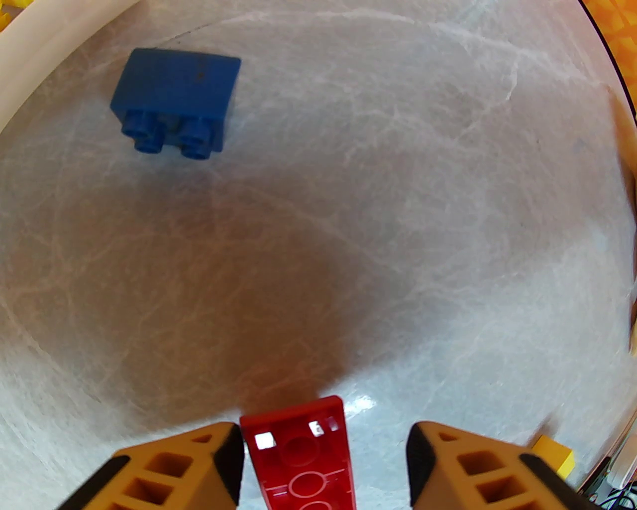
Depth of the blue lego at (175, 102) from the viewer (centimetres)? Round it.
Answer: 7 cm.
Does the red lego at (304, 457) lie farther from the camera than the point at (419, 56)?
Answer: No.
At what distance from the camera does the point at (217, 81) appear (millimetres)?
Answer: 73 mm.
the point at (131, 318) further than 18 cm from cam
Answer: No.
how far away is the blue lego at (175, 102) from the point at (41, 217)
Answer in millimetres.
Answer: 69 mm.
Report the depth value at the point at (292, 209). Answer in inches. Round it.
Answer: 4 in.
